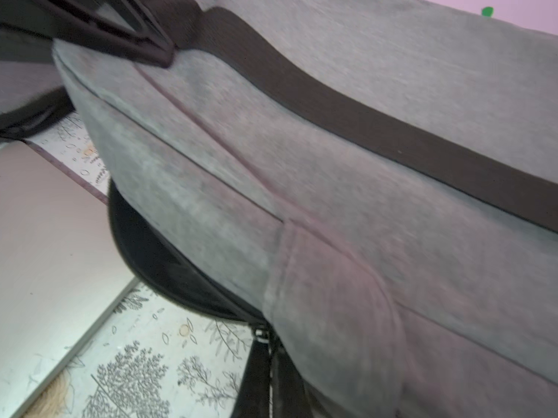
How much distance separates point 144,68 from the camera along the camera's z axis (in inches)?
4.35

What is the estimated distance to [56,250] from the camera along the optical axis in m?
0.199

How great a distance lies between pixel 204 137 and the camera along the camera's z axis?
90mm

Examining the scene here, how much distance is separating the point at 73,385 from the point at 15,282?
0.292 ft

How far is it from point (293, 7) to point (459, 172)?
0.149 metres

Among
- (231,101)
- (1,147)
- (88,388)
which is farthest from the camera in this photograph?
(1,147)

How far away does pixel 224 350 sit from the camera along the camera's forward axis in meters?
0.181

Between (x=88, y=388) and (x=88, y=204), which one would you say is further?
(x=88, y=204)

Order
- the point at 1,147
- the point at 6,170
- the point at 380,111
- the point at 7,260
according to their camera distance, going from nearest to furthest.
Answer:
the point at 380,111
the point at 7,260
the point at 6,170
the point at 1,147

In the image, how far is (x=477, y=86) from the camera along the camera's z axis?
16.7cm

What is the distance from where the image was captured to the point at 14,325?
0.170 meters

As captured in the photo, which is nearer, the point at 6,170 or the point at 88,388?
the point at 88,388

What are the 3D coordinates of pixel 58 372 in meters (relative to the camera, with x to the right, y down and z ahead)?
(-0.155, 0.107, 0.168)

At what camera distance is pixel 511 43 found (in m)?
0.197

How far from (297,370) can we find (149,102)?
0.099 metres

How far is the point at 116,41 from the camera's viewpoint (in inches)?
3.98

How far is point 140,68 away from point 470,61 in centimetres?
21.4

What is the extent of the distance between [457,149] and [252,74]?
11.3 cm

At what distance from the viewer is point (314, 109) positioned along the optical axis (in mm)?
130

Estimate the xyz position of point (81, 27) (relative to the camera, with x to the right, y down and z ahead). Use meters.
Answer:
(-0.075, -0.064, 0.091)

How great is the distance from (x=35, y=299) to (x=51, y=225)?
2.38 inches

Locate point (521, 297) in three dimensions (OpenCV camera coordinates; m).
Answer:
(0.094, 0.032, 0.100)

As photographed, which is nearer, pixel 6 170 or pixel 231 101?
pixel 231 101
